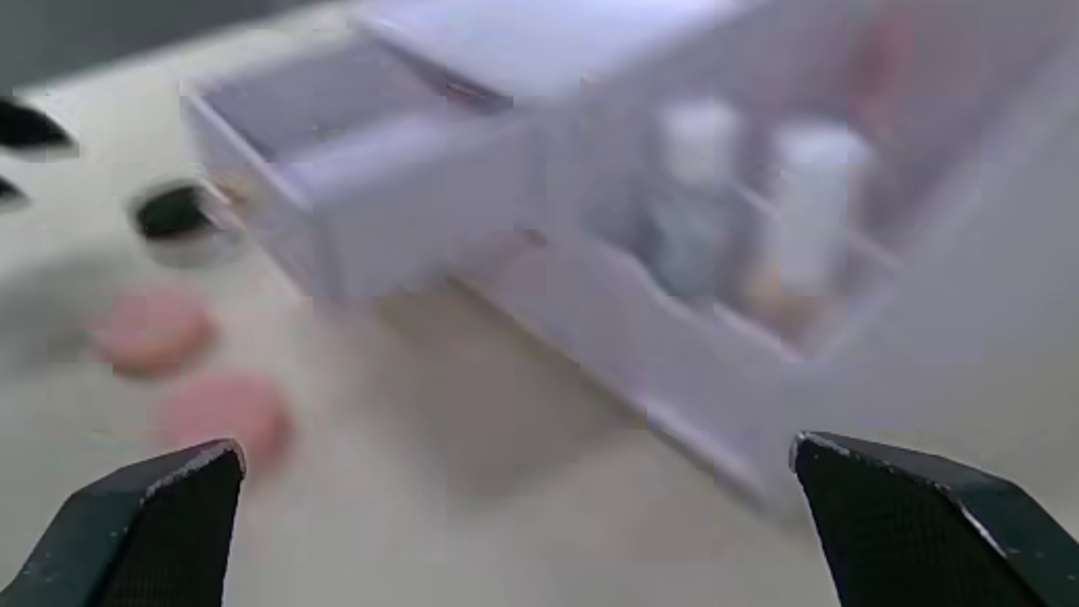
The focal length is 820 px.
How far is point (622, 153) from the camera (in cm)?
32.0
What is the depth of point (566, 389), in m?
0.355
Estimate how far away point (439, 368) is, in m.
0.374
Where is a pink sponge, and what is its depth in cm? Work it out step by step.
Location: (151, 332)
Opposite edges: (100, 357), (206, 304)
Size in the image = √((206 - 100)² + (357 - 304)²) = 119 px
Actual size ≈ 5.7 cm
Depth = focal length × actual size / size in the image = 820 × 5.7 / 119 = 39.3 cm
